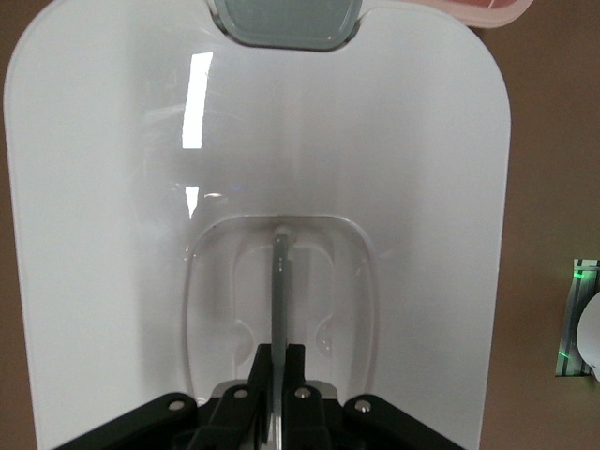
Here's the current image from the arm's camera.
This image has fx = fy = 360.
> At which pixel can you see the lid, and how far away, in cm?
(122, 234), 20 centimetres
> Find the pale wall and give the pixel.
This image doesn't seem to have a pale wall in it.
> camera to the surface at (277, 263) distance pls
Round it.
19 centimetres.
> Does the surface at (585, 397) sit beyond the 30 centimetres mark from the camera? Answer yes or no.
Yes.
